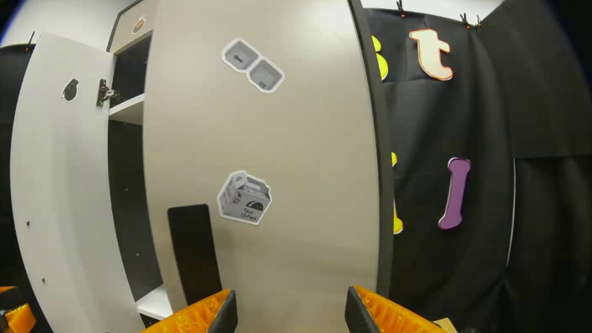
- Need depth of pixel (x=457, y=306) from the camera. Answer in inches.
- That's 27.7 in.
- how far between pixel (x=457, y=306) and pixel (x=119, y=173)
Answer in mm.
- 1233 mm
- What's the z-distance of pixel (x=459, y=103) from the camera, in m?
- Maybe 0.744 m.
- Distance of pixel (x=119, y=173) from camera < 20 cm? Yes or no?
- no
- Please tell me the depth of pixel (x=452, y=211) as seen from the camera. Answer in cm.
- 73.8 cm.
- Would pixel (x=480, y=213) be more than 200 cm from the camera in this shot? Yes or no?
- no
